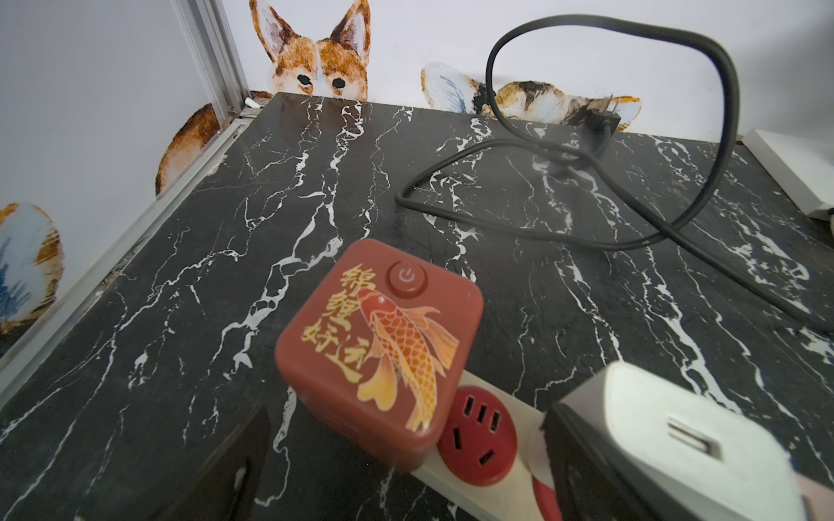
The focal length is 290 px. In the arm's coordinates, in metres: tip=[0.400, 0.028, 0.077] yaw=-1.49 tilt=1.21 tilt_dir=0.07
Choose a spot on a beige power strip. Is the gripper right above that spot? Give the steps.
Beige power strip: at (502, 502)
Spot straight below the gripper: (408, 419)
Offset right in the picture ~ 0.039 m
Offset up in the picture ~ -0.016 m
Picture right, in the arm's axes = (cos(yaw), sin(yaw)) = (cos(-1.49), sin(-1.49)) = (0.081, -0.997)
Picture up, in the arm's axes = (-sin(yaw), cos(yaw)) = (0.997, 0.081)
Move = offset right * picture right + offset up * picture up = 0.039 * (0.081, -0.997) + (-0.016) * (0.997, 0.081) = (-0.013, -0.040) m
Target = tip + move = (0.400, 0.028) + (-0.013, -0.040) = (0.387, -0.012) m
Length of the move = sqrt((-0.013)**2 + (-0.040)**2) = 0.042 m
Lined up (within 0.02 m)? 0.042 >= 0.02, so no
